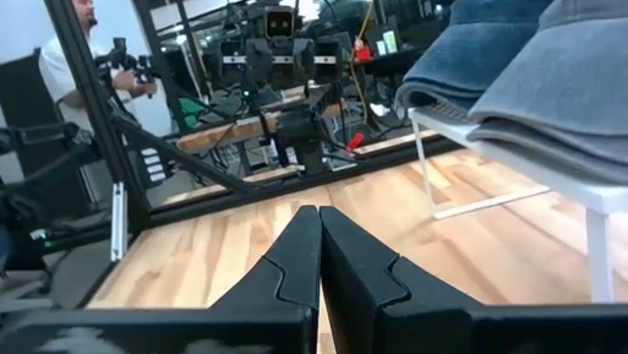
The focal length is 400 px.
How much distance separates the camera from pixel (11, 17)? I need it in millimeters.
2679
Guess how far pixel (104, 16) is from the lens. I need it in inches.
107.3
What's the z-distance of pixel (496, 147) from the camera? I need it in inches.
12.2
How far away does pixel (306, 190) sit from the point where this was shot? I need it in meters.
0.798
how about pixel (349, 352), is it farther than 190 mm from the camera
No.
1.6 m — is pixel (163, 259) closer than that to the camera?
Yes.
